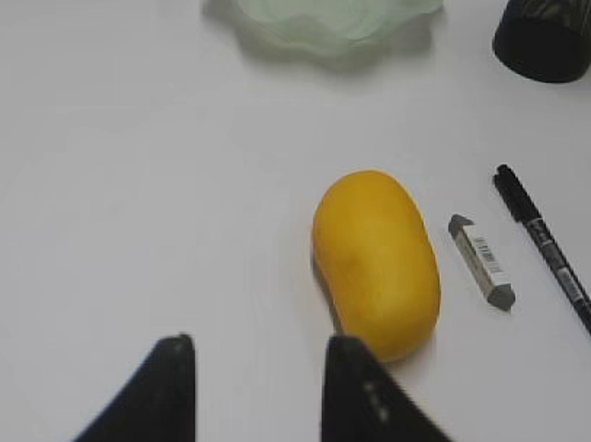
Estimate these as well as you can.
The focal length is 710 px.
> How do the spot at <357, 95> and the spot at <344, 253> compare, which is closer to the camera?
the spot at <344, 253>
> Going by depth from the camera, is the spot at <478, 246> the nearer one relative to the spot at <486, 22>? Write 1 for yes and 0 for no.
1
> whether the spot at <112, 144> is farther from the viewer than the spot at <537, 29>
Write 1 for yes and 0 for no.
0
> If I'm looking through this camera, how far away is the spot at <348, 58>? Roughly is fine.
around 569 millimeters
